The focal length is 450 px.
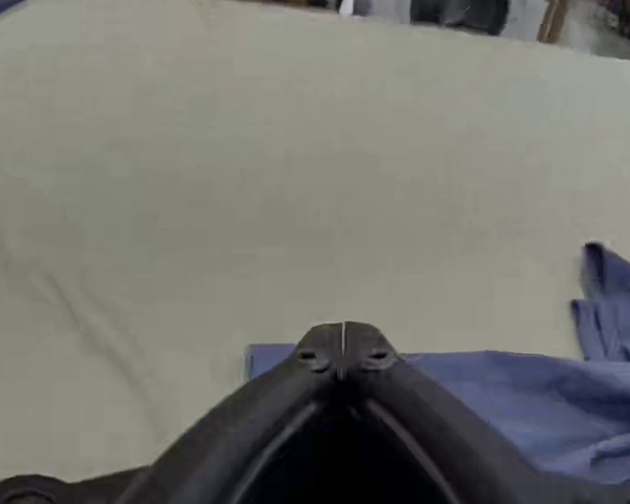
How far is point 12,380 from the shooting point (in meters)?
0.24

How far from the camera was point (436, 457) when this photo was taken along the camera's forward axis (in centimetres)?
8.4

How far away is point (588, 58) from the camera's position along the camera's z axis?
2.793ft

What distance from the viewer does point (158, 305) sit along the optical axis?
0.31 m

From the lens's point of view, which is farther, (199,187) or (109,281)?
(199,187)

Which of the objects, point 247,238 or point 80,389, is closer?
point 80,389

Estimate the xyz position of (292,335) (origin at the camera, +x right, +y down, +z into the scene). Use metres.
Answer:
(-0.015, 0.057, 0.308)

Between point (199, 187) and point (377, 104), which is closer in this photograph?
point (199, 187)

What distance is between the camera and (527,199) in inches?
17.55

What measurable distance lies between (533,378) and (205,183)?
30.6 cm

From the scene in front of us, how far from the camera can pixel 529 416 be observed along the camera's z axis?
0.880ft

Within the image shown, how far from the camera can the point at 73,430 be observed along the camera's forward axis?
0.775 ft

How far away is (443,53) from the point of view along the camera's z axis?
72.2 cm

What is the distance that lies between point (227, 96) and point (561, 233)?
0.40 meters

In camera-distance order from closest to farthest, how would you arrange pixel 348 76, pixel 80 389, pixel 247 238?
pixel 80 389 < pixel 247 238 < pixel 348 76

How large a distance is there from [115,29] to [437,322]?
2.061 feet

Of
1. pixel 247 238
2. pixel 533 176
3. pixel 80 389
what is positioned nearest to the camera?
pixel 80 389

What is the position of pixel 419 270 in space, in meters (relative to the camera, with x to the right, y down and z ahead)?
(0.083, 0.017, 0.362)

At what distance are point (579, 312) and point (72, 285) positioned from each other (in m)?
0.39

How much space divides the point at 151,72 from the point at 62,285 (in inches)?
13.31

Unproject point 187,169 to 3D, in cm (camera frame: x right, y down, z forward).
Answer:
(-11.9, -7.3, 40.7)

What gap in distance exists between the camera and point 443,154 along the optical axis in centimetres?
48.3

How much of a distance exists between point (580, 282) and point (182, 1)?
0.80m
